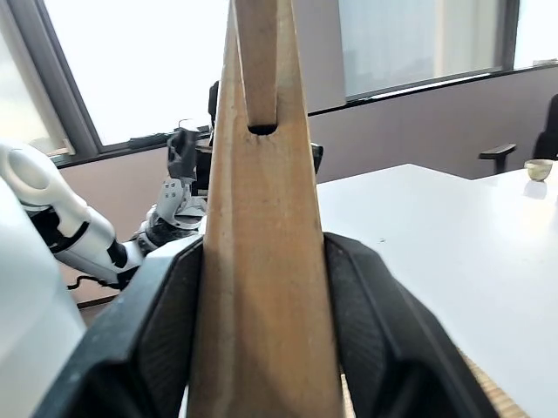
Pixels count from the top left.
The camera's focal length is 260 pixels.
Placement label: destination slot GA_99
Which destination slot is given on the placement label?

The destination slot is GA_99.

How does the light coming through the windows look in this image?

Very bright and overexposed

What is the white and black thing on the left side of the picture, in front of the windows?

It is a robot arm.

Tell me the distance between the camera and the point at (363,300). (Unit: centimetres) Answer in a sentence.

The point at (363,300) has a depth from the camera of 6.2 centimetres.

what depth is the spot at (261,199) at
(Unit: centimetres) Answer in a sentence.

In this image, the depth of the spot at (261,199) is roughly 9.4 centimetres.

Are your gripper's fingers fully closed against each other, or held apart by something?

Held apart by something

